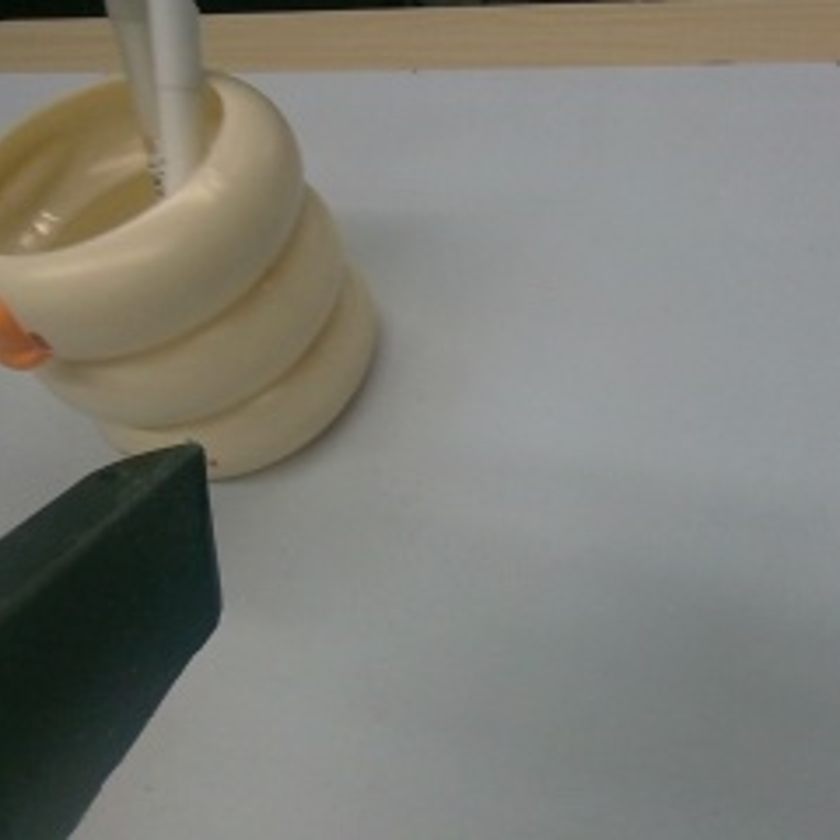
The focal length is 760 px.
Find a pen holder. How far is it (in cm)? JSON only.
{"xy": [176, 306], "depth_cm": 19.1}
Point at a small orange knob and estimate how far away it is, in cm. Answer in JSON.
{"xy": [22, 351], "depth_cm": 19.0}
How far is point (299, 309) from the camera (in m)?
0.220
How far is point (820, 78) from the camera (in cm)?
32.0
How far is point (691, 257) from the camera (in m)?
0.276
